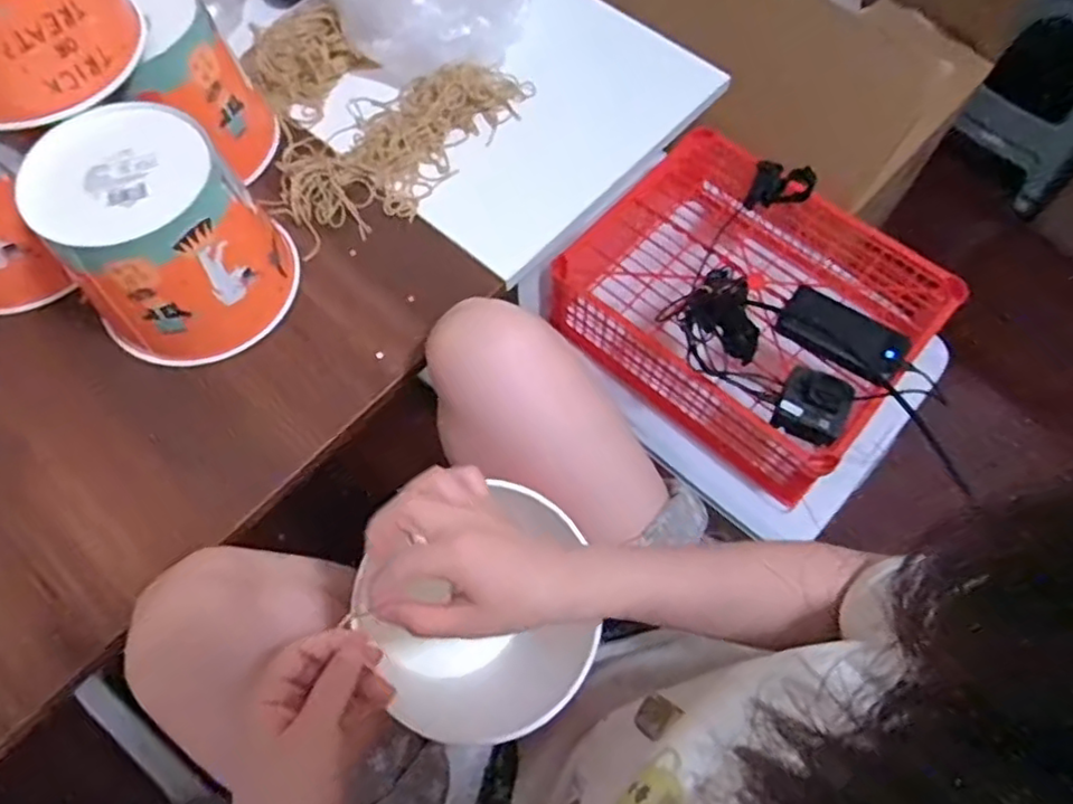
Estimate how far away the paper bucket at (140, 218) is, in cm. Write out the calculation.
Opposite edges: (71, 117), (248, 349)
Real size ≈ 22.3 cm
Size in pixels = √((248 - 71)² + (349 - 117)²) = 292 px
Focal length ≈ 700 px
Depth = focal length · real size / size in pixels = 700 · 22.3 / 292 = 53.5 cm
